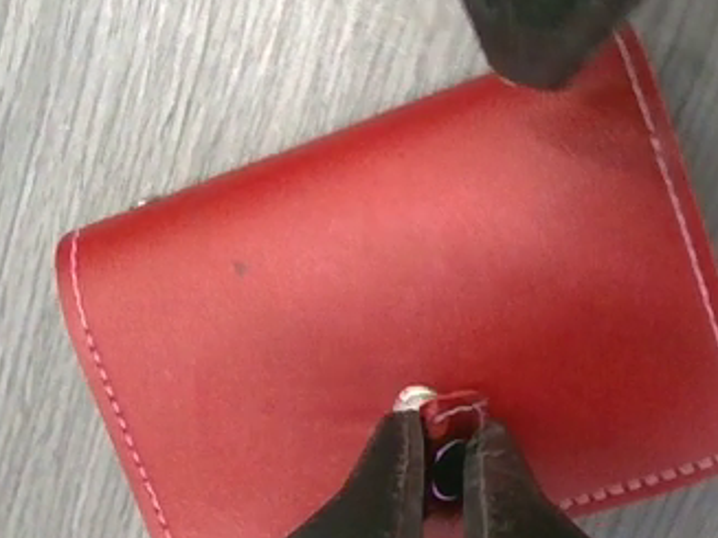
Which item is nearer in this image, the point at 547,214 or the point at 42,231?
the point at 547,214

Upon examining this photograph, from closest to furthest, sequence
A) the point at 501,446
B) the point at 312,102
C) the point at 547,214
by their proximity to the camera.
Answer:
the point at 501,446, the point at 547,214, the point at 312,102

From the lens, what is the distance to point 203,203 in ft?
0.524

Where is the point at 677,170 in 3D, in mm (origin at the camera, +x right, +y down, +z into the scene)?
(48, -15, 140)

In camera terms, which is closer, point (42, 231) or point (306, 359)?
point (306, 359)

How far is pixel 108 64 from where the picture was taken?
0.180m

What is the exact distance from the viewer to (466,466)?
0.385 ft

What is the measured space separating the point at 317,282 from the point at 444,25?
5.1 centimetres

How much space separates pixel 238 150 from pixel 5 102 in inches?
1.77

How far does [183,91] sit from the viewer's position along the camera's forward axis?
0.178m

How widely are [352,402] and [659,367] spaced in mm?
50

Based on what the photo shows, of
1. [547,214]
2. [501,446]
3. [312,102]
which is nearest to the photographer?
[501,446]

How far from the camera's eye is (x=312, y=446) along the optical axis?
157mm

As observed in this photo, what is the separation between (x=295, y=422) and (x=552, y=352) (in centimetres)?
4.4

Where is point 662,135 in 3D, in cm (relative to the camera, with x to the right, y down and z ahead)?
(4.6, -2.0, 14.0)

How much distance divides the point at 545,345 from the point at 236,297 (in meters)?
0.051

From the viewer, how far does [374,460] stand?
0.120 meters

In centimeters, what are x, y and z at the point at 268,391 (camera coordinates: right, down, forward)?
(-1.4, 2.0, 15.8)

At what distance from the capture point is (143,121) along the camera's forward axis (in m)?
0.181

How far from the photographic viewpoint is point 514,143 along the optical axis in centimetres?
14.6

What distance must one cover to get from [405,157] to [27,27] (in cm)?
7.9

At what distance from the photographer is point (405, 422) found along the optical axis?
13.7 centimetres
